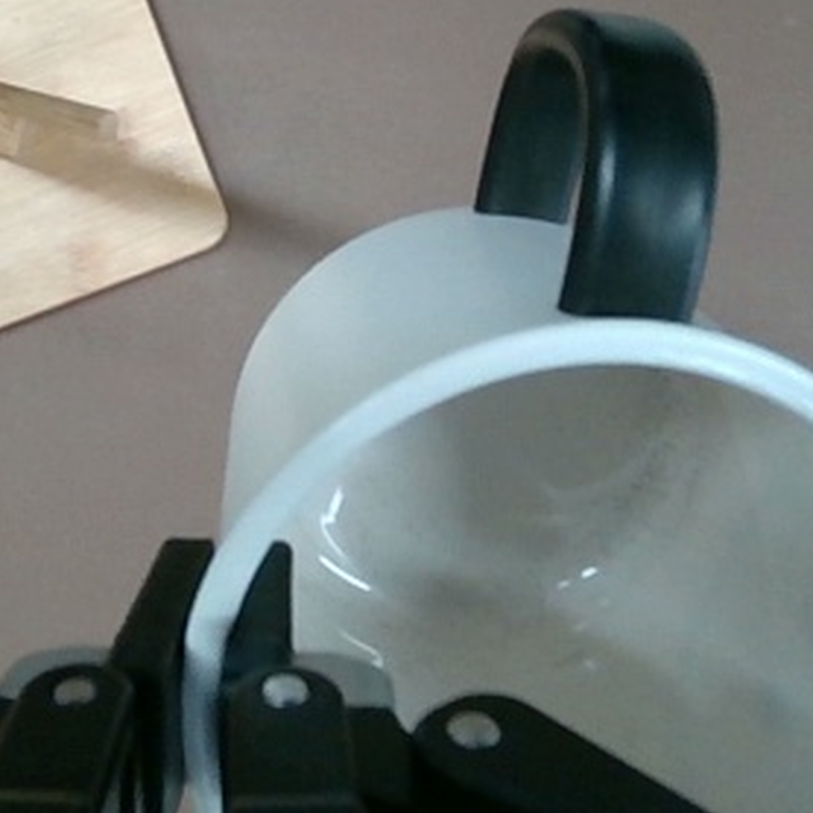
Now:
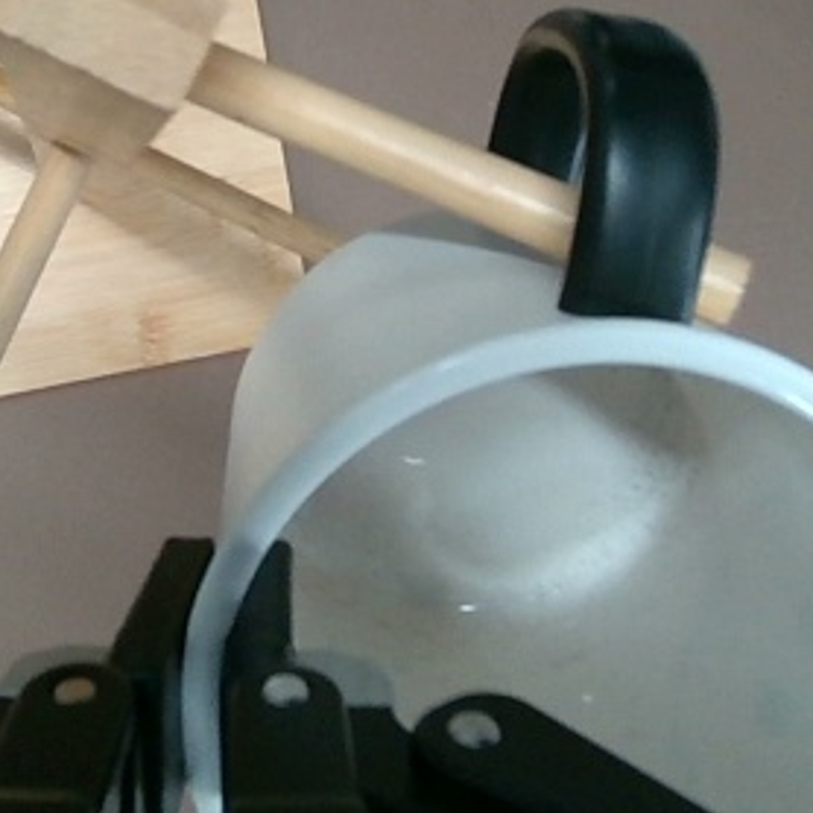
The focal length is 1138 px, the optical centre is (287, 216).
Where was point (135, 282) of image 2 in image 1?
[59, 218]
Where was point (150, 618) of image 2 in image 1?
on the gripper
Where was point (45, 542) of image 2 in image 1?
[24, 473]
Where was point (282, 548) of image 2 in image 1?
on the gripper
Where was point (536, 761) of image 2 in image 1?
on the gripper
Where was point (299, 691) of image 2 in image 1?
on the gripper
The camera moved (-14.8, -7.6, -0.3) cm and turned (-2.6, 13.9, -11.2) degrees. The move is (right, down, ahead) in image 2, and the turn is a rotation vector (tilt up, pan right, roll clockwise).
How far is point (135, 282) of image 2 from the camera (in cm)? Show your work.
Match in image 1: (59, 218)
Lens distortion: small
With the camera's turn undone = (59, 218) rotated by (2.6, -13.9, 11.2) degrees = (-238, 88)
Parallax in x = -238 - 135 = -373 px
Pixels from centre = -238 - 287 = -525 px
Depth = (focal length * move right - pixels from centre * move ahead) / parallax = (1138 * (-14.8) - (-525) * (-0.3)) / (-373) = (-16842.4 - 157.5) / (-373) = -16999.9 / (-373) = 45.6 cm
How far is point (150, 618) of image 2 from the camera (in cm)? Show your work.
Match in image 1: it moves with the camera, so can't triangulate
Estimated depth ~ 13.8 cm
